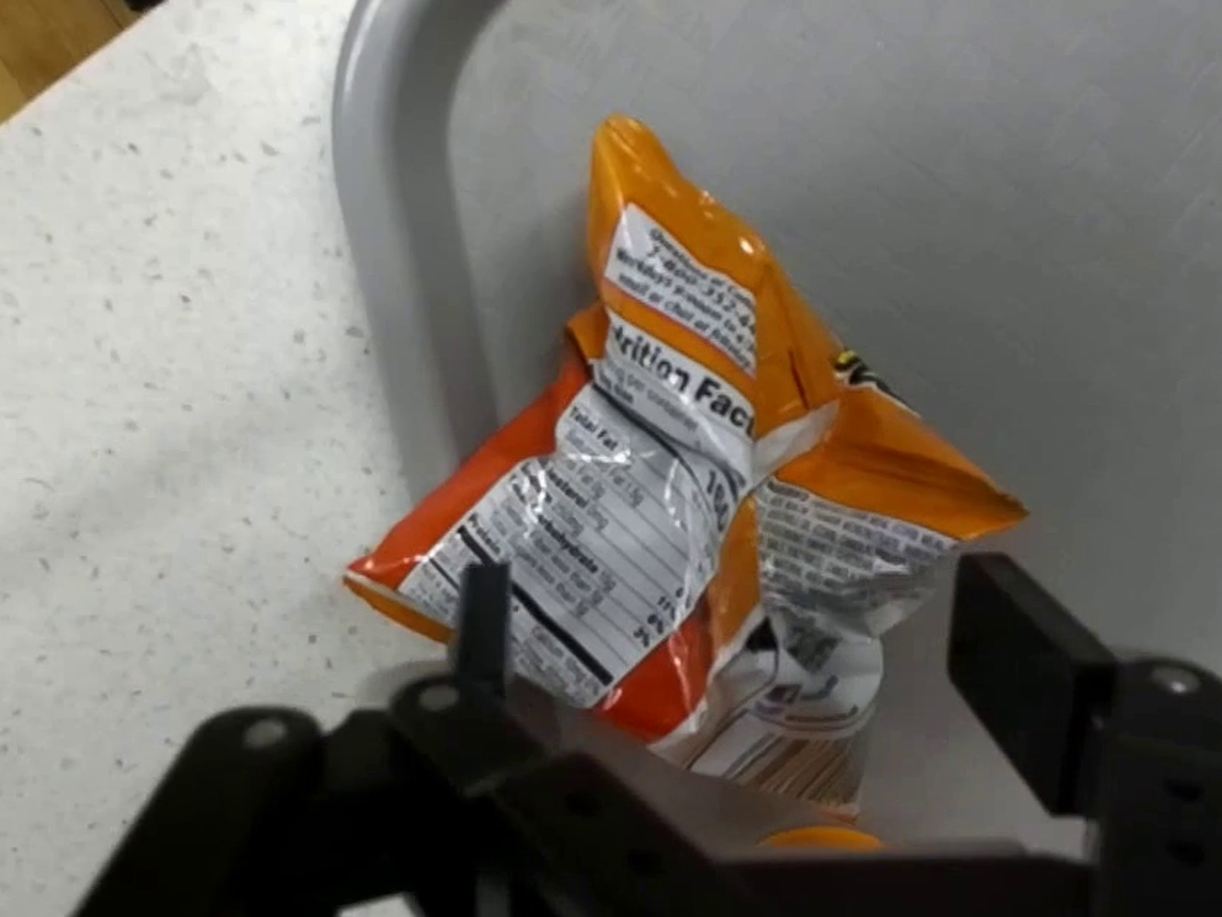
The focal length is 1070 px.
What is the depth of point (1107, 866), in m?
0.086
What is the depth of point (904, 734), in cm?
25.6
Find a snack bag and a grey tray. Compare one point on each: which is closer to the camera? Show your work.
Snack bag: at (720, 499), depth: about 18.1 cm
Grey tray: at (1094, 187), depth: about 21.6 cm
Comparison: 18.1 < 21.6
Closer: snack bag
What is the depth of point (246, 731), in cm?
11.2
